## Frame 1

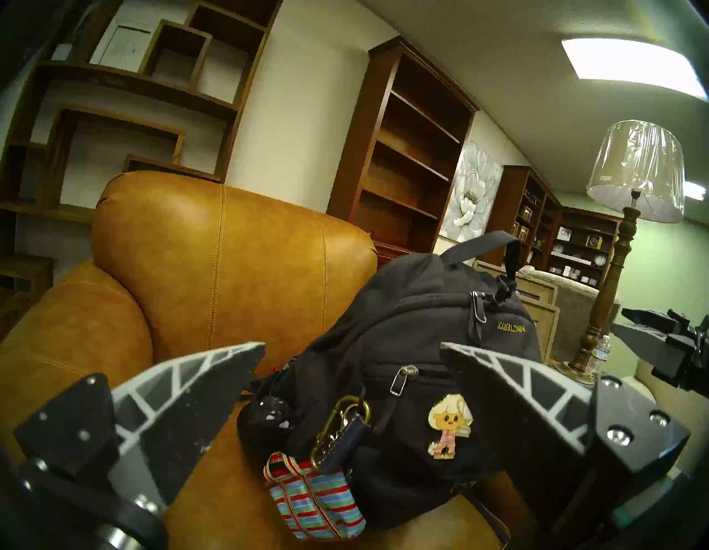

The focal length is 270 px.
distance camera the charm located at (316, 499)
Roughly 0.215 meters
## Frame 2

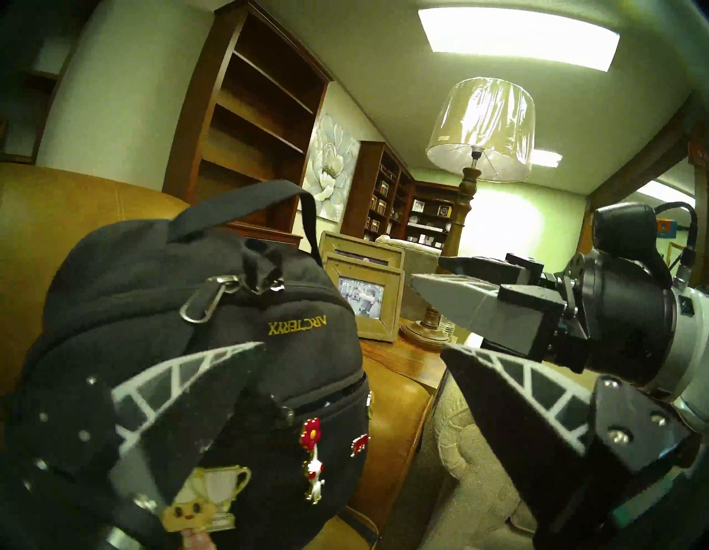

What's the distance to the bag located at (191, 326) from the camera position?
Roughly 0.118 meters
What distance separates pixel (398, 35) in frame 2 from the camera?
Roughly 1.763 meters
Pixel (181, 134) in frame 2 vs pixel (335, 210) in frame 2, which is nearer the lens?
Pixel (181, 134) in frame 2
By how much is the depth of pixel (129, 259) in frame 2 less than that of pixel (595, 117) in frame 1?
1.773 meters
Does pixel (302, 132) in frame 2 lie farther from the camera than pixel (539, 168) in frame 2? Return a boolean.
False
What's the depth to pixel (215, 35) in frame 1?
Roughly 1.187 meters
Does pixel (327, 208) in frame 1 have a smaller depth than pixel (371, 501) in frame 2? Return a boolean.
False
